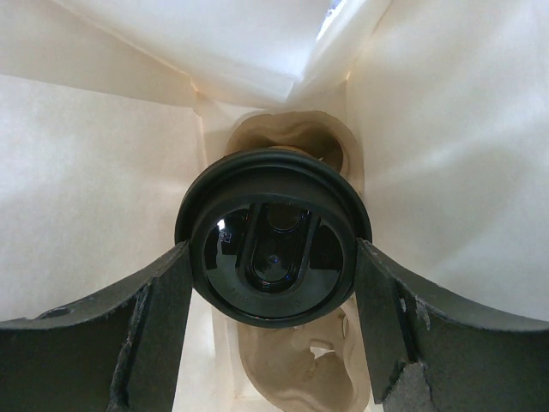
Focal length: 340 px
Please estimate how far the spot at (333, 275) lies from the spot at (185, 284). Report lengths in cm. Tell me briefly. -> Best guess: 6.4 cm.
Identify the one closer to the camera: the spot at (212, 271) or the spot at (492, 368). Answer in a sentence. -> That's the spot at (492, 368).
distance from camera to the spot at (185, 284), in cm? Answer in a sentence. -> The depth is 12.9 cm.
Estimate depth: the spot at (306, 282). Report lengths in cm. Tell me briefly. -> Somewhere near 15.4 cm.
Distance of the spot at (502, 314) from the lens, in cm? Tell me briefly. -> 7.3 cm.
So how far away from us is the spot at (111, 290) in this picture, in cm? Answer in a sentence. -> It's about 9.2 cm away.
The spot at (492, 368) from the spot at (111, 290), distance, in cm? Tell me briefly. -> Straight line: 8.9 cm.
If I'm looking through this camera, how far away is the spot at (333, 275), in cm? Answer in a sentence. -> I'd say 15.0 cm.
